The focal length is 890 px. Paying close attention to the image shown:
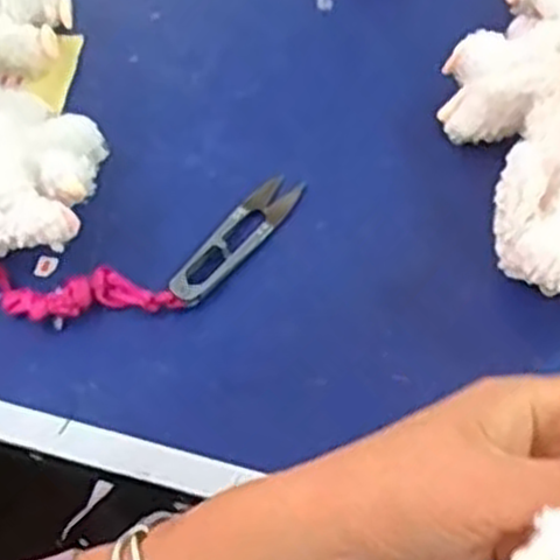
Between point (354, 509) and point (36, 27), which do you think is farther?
point (36, 27)

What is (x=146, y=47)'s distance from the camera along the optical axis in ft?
1.930

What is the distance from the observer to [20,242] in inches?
17.80

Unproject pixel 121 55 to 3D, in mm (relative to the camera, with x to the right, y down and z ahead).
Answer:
(-99, -139, 582)

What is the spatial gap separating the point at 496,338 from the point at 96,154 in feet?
0.792

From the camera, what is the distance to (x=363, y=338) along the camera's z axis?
45.9cm

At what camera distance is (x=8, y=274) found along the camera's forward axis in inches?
18.82

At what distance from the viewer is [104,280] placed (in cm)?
46.9

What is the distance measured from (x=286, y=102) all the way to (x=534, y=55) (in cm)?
14.9

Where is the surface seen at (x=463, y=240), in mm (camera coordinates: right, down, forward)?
(101, -21, 493)

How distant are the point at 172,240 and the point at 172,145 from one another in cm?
7.7

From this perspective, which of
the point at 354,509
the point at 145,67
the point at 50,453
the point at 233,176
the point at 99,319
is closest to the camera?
the point at 354,509

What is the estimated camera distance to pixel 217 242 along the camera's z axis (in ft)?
1.605

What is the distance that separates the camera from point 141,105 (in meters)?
0.557

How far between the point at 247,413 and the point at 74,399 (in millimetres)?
87

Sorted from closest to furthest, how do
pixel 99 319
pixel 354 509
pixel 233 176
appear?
pixel 354 509 → pixel 99 319 → pixel 233 176

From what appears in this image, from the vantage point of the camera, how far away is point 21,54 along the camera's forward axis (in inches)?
21.89

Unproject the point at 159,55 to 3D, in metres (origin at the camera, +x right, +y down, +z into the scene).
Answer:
(-0.076, -0.140, 0.585)

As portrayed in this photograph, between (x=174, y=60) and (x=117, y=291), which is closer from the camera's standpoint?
(x=117, y=291)

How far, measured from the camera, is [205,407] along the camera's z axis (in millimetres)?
433

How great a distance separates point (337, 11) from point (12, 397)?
1.090 ft

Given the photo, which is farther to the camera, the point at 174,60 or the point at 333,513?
the point at 174,60

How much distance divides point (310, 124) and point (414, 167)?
0.229 ft
